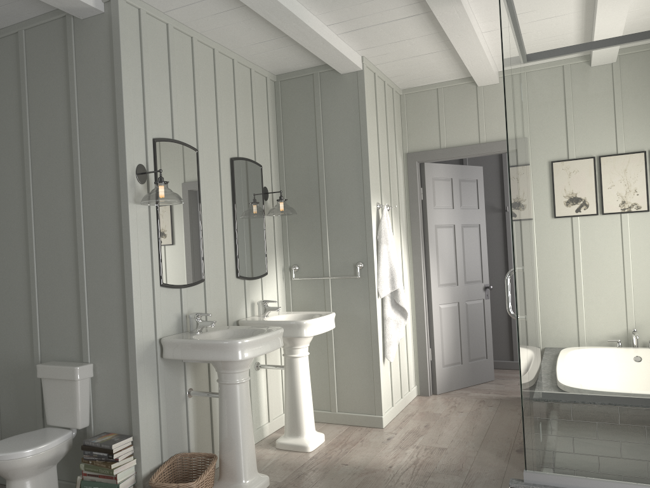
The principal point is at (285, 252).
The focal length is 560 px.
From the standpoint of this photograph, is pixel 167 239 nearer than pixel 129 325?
No

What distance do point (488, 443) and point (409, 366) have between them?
3.92 ft

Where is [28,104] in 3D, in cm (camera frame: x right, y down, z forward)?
(-152, -88, 332)

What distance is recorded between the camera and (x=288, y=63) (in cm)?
426

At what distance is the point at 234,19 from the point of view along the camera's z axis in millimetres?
3432

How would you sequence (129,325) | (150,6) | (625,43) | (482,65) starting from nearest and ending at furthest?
1. (625,43)
2. (129,325)
3. (150,6)
4. (482,65)

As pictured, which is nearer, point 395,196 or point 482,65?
point 482,65

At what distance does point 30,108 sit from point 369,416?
10.2ft

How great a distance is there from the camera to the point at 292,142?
450cm

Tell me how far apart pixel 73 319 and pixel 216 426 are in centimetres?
112

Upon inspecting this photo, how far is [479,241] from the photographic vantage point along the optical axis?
17.9ft

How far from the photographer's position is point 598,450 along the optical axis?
192 cm

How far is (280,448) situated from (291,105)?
260 cm

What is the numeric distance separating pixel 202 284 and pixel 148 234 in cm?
57

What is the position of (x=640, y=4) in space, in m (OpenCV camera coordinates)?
(1.16, -0.82, 1.84)

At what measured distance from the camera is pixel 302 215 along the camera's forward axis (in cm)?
447

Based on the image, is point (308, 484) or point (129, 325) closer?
point (129, 325)

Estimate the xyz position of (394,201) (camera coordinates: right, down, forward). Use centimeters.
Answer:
(93, -44, 479)

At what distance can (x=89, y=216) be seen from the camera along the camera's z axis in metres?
3.11

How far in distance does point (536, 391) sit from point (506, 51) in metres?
1.23

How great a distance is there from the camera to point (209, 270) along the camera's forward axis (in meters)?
3.58

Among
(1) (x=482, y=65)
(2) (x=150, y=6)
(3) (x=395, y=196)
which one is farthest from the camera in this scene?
(3) (x=395, y=196)

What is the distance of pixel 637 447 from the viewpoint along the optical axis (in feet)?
6.12
